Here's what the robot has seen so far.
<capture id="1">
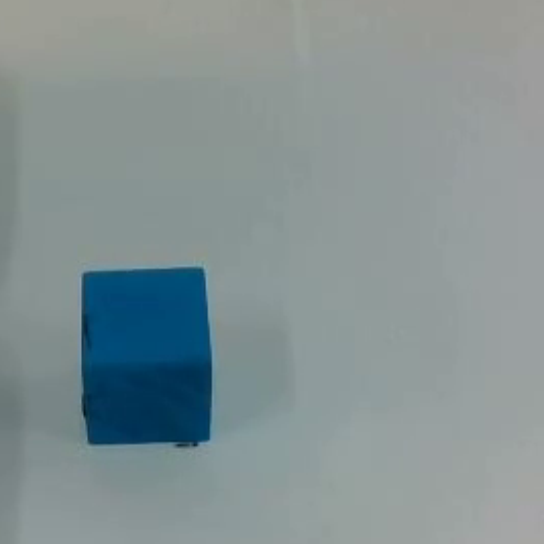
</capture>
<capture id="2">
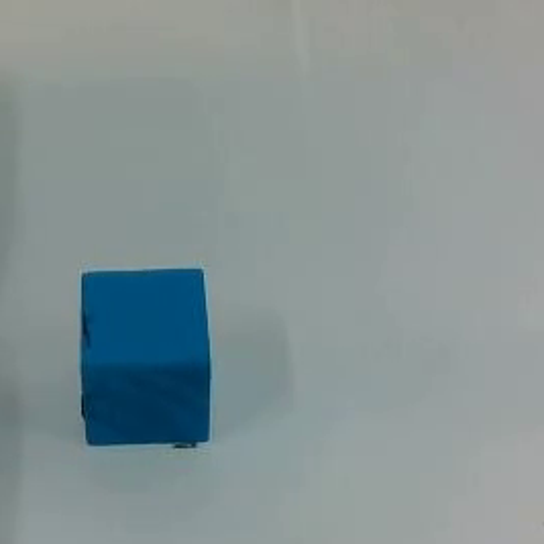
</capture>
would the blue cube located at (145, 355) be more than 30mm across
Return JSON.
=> {"result": true}
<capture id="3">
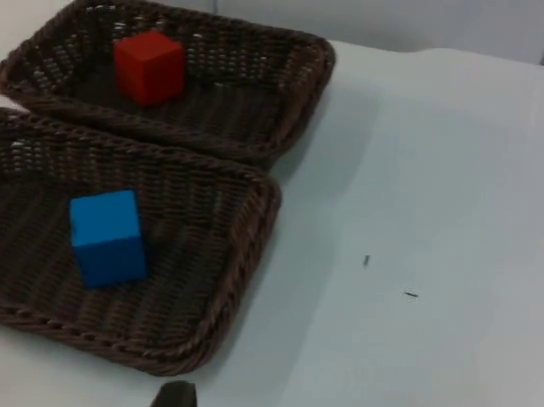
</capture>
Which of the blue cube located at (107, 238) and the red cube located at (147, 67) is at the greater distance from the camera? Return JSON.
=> {"result": "red cube"}
